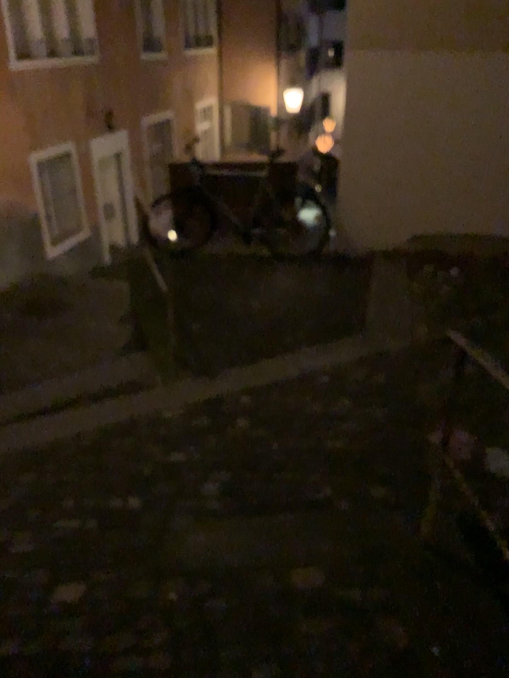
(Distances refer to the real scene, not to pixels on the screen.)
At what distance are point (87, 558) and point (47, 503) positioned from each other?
1.51ft

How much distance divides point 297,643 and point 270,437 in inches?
52.6

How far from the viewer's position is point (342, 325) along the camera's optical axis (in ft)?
13.8

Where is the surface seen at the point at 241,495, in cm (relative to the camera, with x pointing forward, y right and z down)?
(240, -5, 69)

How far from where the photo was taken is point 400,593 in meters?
1.76

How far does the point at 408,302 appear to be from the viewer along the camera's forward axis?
446cm

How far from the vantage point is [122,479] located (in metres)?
2.56

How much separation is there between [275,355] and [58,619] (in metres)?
2.35

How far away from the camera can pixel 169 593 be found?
182 centimetres

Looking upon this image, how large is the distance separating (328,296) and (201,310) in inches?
42.5

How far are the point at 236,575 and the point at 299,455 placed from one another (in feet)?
2.97

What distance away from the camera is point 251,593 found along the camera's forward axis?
1.79 meters

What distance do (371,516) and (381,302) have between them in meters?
2.55

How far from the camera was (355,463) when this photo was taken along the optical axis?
2650 mm

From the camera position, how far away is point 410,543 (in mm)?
1994

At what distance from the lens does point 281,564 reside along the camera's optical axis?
6.30ft

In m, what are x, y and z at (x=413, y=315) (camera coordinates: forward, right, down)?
(4.22, 1.18, -0.12)

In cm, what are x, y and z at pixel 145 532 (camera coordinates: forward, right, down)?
(216, -41, 76)
